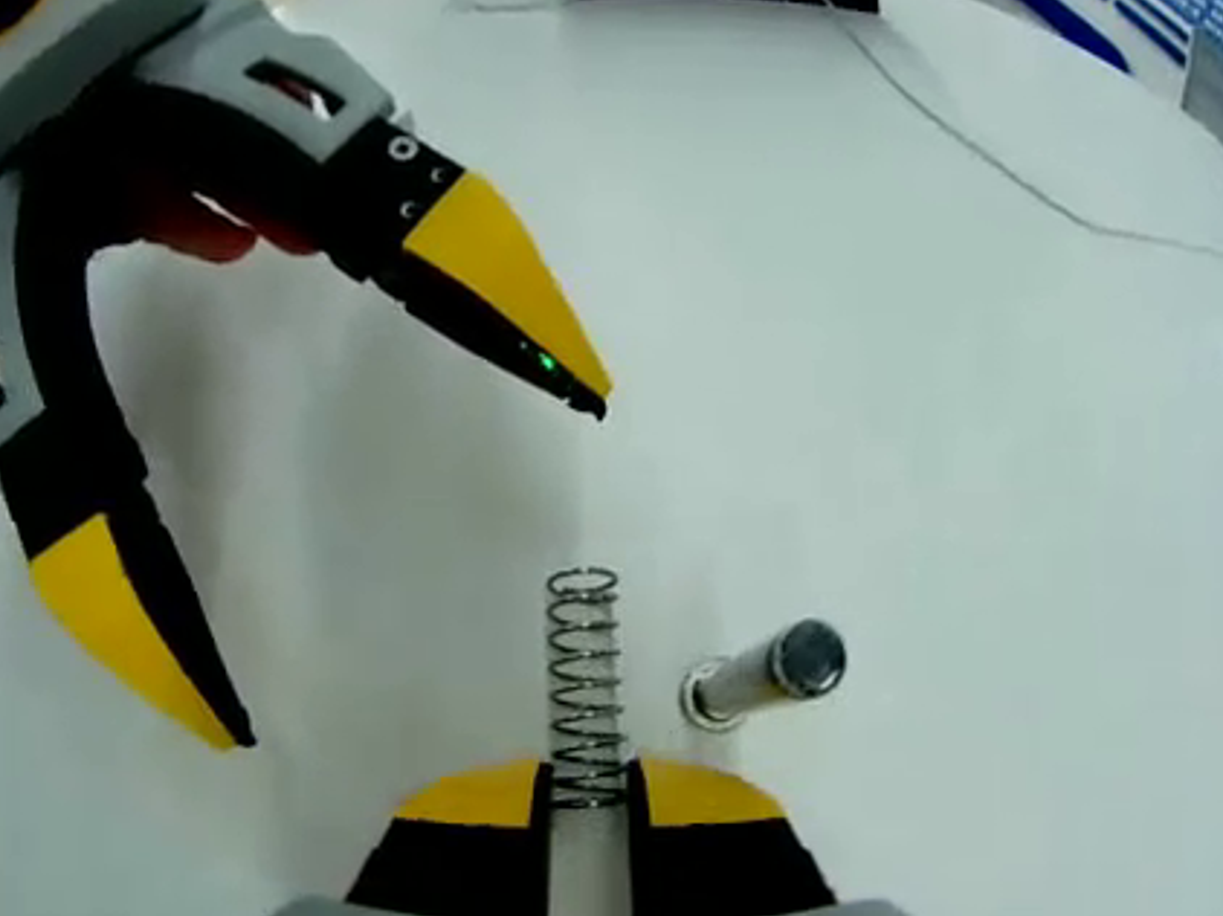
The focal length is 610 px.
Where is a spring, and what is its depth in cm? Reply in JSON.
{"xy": [583, 595], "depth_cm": 13.7}
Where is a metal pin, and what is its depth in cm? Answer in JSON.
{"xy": [795, 668], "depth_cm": 7.6}
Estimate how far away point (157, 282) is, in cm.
17.9
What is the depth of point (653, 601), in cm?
13.8
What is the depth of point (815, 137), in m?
0.223
